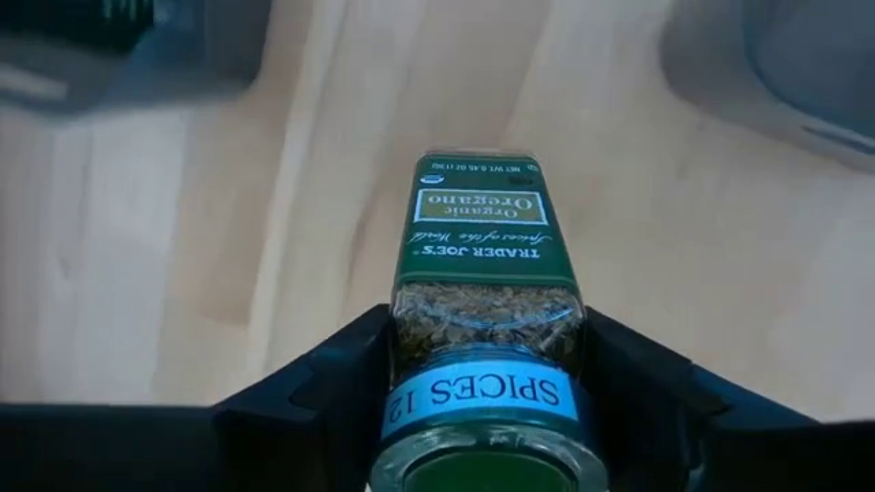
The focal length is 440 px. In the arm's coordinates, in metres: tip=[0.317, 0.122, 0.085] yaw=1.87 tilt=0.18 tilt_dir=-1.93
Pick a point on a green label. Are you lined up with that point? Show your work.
Green label: pixel (481, 233)
Going straight down, the gripper lands at: (482, 327)
Offset right in the image ≈ -0.001 m
Offset up in the image ≈ 0.023 m
Image right, in the arm's axes = (cos(yaw), sin(yaw)) = (cos(1.87), sin(1.87)) = (-0.295, 0.956)
Image up, in the arm's axes = (-sin(yaw), cos(yaw)) = (-0.956, -0.295)
Move = offset right * image right + offset up * image up = -0.001 * (-0.295, 0.956) + 0.023 * (-0.956, -0.295) = (-0.022, -0.008) m
Target = tip + move = (0.317, 0.122) + (-0.022, -0.008) = (0.295, 0.114) m
Distance to move = sqrt((-0.022)^2 + (-0.008)^2) = 0.023 m
Lined up (within 0.02 m)? 0.023 >= 0.02, so no
